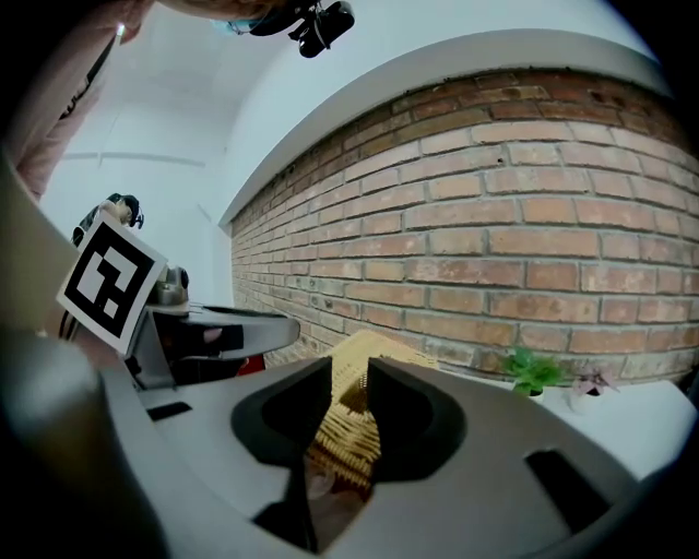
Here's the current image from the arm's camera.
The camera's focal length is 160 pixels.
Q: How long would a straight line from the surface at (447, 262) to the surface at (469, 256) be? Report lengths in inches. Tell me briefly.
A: The Euclidean distance from the surface at (447, 262) to the surface at (469, 256) measures 1.7 inches.
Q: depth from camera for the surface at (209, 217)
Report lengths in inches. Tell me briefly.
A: The distance from the camera to the surface at (209, 217) is 50.3 inches.
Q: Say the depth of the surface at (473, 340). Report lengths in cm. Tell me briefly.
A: The surface at (473, 340) sits 26.7 centimetres from the camera.
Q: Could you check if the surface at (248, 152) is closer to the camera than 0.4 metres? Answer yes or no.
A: no
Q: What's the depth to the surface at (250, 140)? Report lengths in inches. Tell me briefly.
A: In camera coordinates, the surface at (250, 140) has a depth of 26.4 inches.
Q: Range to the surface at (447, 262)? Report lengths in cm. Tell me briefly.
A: Measured from the camera, the surface at (447, 262) is 29.8 centimetres away.
